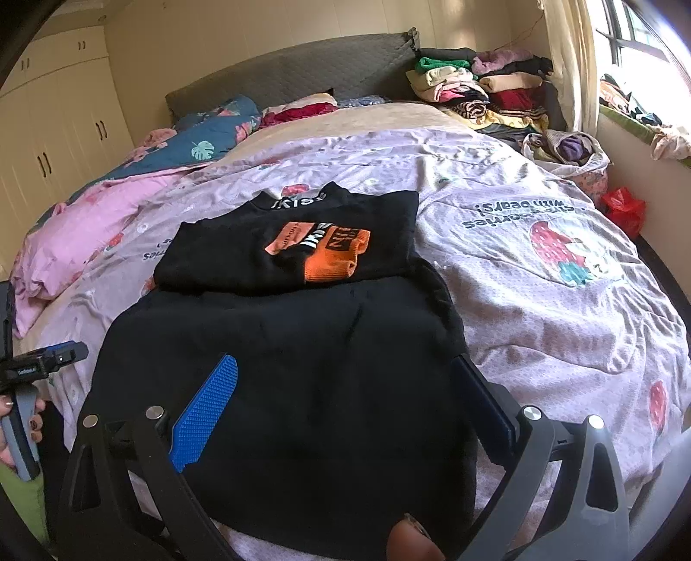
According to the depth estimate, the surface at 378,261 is 276 mm from the camera.
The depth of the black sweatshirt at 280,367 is 202 mm.
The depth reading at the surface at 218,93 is 1575 mm.
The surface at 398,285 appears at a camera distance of 247 mm.
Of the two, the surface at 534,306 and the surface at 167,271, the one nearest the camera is the surface at 534,306.
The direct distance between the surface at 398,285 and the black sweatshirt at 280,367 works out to 129 mm.
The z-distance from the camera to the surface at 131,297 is 337 mm.
